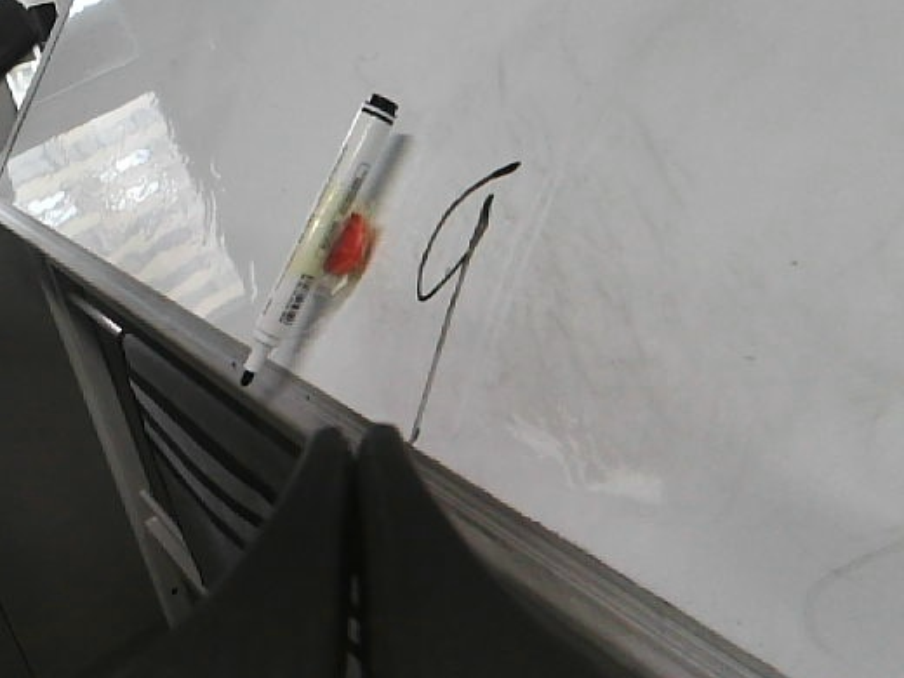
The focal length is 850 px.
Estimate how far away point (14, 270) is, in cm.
116.6
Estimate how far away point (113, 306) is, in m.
0.562
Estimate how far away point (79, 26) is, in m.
0.805
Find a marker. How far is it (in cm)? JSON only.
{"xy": [369, 134], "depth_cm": 35.5}
